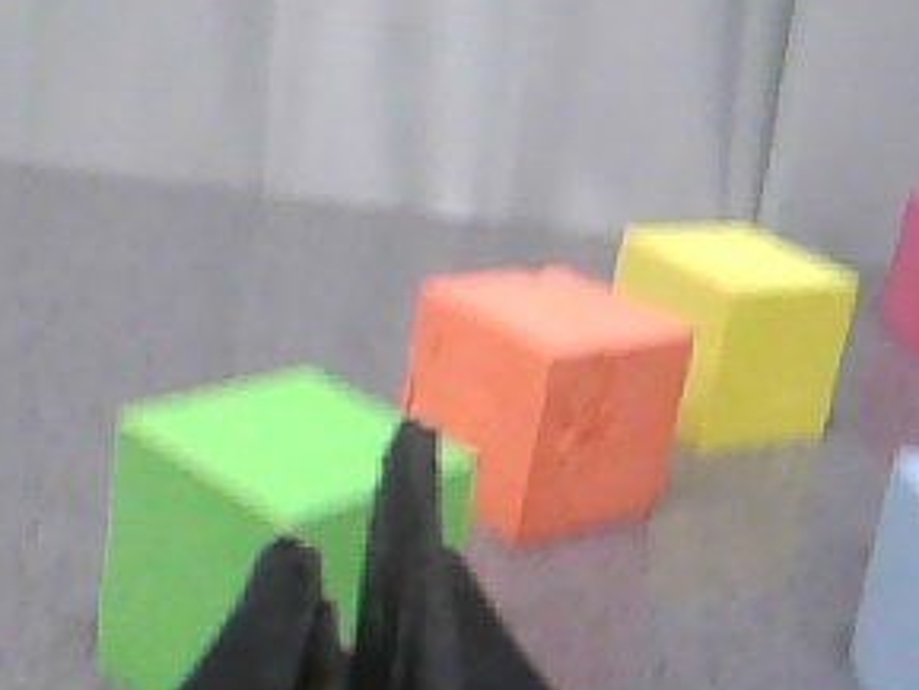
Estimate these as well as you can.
If the two objects switched spots, which would shift right in the camera's view, the orange cube at (542, 370) or the green cube at (243, 465)? the green cube
Suppose someone mistakenly exchanged the positions of the green cube at (243, 465) and the orange cube at (542, 370). Would the green cube at (243, 465) end up on the left or right of the orange cube at (542, 370) from this camera's view? right
